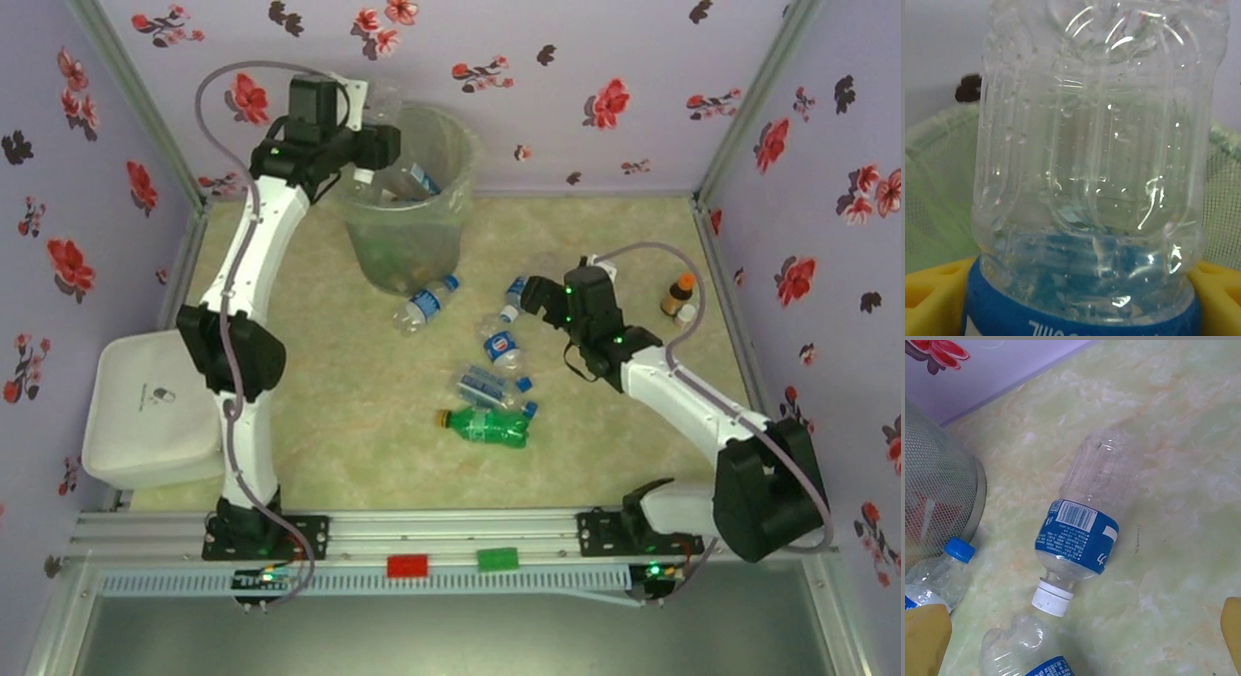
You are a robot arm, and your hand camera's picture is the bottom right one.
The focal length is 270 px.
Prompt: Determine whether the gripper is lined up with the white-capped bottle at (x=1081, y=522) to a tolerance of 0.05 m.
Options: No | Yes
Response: Yes

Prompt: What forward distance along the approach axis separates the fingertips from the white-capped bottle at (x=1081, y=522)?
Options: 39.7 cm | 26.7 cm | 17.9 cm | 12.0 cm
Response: 12.0 cm

